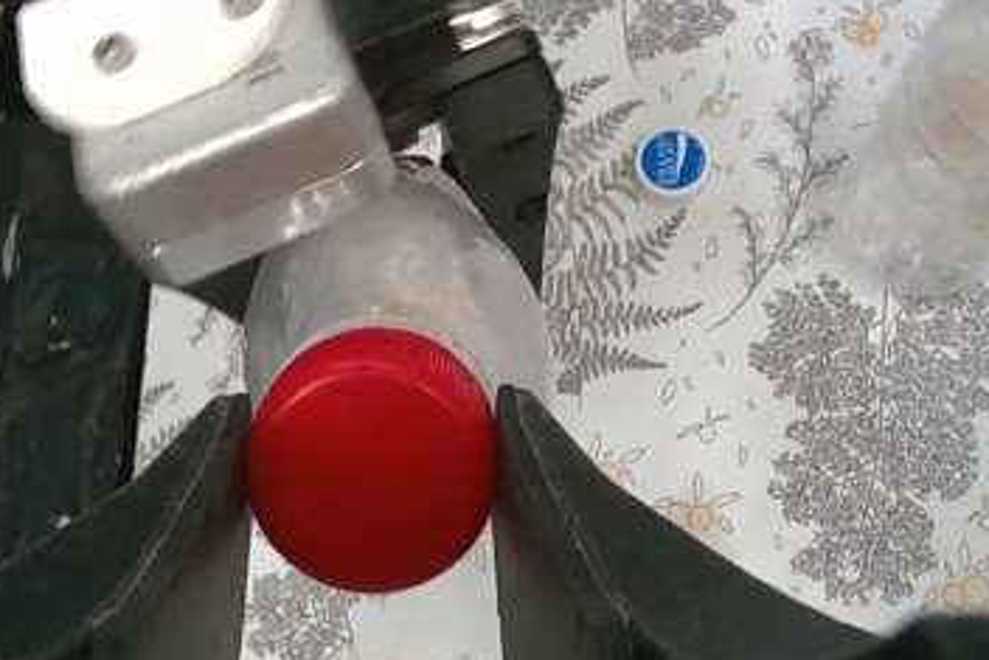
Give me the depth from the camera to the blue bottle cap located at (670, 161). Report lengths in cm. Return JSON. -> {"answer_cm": 43.2}
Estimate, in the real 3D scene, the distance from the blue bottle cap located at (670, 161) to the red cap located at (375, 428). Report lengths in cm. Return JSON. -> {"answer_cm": 33.2}
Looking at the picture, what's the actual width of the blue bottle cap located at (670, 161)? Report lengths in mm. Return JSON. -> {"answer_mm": 27}
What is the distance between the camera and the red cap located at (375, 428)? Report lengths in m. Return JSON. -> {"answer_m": 0.126}
